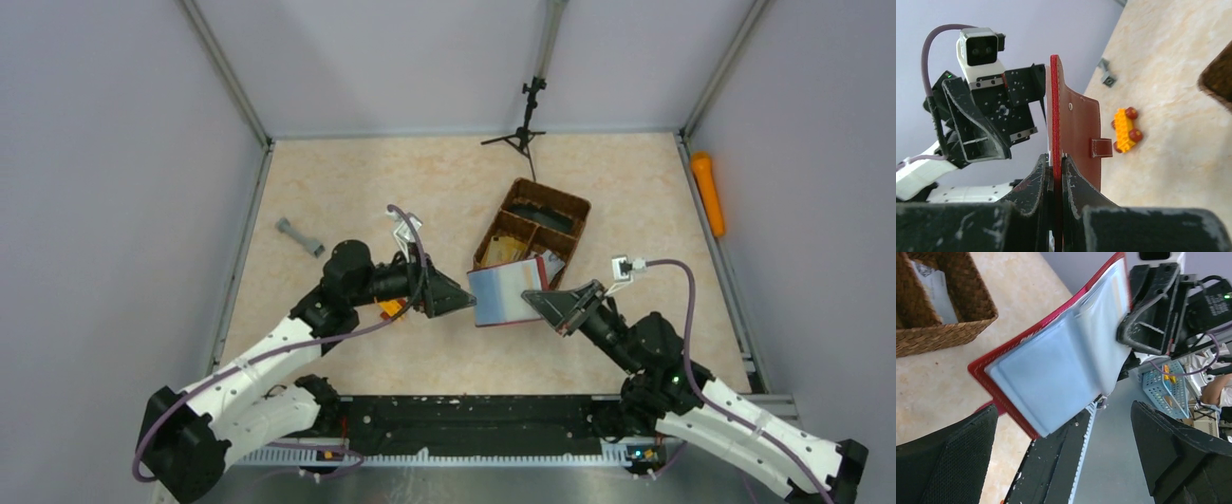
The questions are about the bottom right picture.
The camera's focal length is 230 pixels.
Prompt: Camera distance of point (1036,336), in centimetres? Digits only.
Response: 15

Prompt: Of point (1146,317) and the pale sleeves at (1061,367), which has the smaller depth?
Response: pale sleeves at (1061,367)

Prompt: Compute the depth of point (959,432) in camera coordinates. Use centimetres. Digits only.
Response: 9

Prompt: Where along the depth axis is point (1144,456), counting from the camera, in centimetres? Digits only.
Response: 12

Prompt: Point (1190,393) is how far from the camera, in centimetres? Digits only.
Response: 135

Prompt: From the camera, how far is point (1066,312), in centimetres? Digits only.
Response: 16

